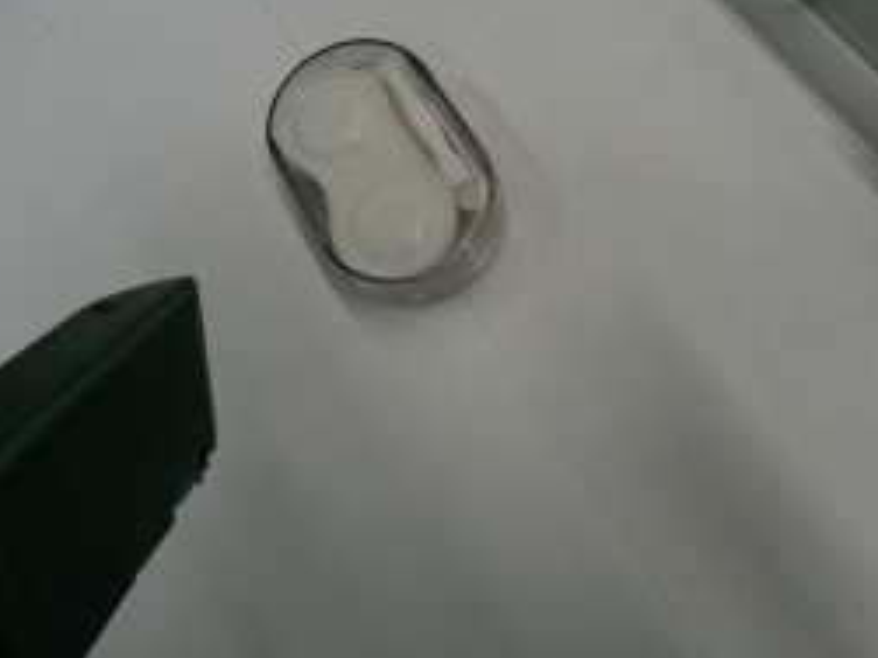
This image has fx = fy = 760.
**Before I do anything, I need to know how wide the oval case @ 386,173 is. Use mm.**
42 millimeters

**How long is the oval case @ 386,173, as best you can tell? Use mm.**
64 millimeters

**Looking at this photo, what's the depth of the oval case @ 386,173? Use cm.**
16.5 centimeters

